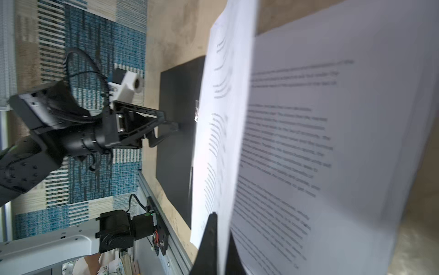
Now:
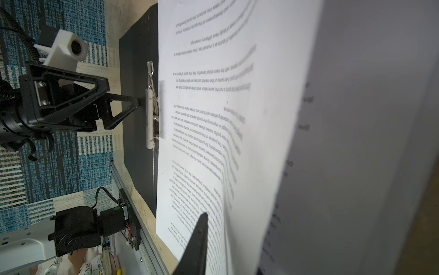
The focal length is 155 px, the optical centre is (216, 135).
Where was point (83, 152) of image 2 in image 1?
[116, 161]
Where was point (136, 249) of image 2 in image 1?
[163, 254]
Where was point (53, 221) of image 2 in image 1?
[98, 221]
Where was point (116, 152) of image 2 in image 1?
[144, 162]
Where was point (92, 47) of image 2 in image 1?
[132, 71]
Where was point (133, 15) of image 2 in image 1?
[179, 55]
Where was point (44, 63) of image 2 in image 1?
[114, 96]
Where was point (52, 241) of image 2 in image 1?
[98, 239]
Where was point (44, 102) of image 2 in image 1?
[121, 130]
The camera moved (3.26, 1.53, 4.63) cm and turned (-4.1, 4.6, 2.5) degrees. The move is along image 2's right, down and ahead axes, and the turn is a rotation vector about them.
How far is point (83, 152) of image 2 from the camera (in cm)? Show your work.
Same point in image 1: (116, 161)
Lens distortion: small
Without the rotation = (116, 161) rotated by (4.1, -4.6, -2.5) degrees = (100, 156)
Parallax in x = 100 - 83 = 17 px
Pixels from centre = 100 - 216 = -116 px
Depth = (focal length * move right - pixels from centre * move ahead) / parallax = (155 * 3.26 - (-116) * 4.63) / 17 = (505.3 - (-537.08)) / 17 = 1042.38 / 17 = 61.3 cm
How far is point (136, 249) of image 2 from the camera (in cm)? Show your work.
Same point in image 1: (163, 254)
Lens distortion: small, but non-square pixels can throw off triangulation
Estimated depth: about 37.0 cm
